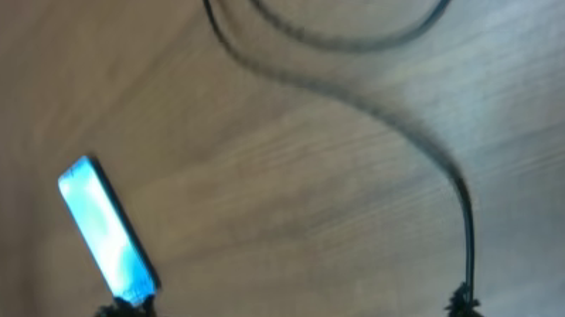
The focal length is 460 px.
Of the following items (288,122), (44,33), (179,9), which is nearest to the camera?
(288,122)

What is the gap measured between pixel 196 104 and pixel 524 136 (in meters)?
0.258

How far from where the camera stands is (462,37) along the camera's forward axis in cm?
27.8

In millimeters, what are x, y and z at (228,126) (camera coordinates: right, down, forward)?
(-44, -27, 388)

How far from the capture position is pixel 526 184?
0.277 m

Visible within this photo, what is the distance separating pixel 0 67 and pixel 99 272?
0.267 meters

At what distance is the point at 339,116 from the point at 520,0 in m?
0.136

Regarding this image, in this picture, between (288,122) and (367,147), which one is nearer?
(367,147)

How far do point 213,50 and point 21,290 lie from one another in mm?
480

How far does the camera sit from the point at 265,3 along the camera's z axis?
34.4cm

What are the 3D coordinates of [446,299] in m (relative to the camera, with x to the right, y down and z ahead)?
(0.117, 0.100, 0.321)

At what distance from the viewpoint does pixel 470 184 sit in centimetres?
29.5

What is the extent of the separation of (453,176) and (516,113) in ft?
0.181

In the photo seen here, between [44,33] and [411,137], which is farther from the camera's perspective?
[44,33]

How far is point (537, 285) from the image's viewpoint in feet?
0.939

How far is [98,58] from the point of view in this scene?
0.455 meters

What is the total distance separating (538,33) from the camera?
0.255 metres

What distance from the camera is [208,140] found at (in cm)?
40.2

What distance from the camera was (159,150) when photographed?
436 millimetres

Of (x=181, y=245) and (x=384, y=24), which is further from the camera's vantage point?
(x=181, y=245)

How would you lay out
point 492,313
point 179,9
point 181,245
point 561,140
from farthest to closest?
point 181,245
point 179,9
point 492,313
point 561,140

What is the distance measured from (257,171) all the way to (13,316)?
51.0cm

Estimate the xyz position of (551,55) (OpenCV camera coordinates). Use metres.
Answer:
(0.154, -0.059, 0.255)
